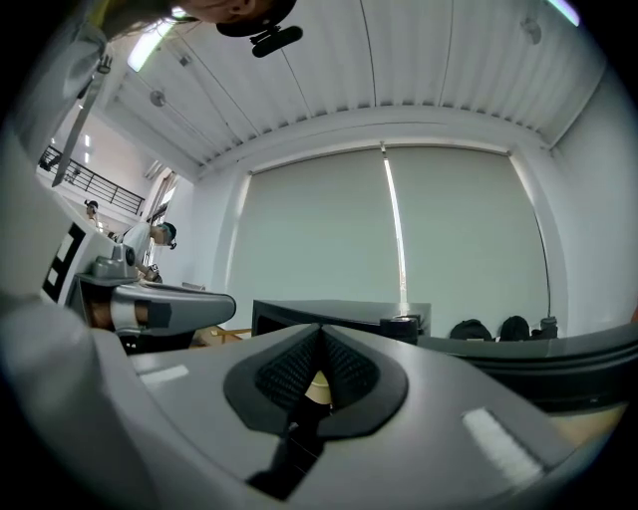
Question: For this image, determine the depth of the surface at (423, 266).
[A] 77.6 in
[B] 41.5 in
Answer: B

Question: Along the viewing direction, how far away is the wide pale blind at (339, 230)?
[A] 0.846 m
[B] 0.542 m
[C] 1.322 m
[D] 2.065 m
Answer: C

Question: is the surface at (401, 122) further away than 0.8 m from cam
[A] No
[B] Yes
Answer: B

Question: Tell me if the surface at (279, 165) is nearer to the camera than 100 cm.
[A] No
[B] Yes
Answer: A

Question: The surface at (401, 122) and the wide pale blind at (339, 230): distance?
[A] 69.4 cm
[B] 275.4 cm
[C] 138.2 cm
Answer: C

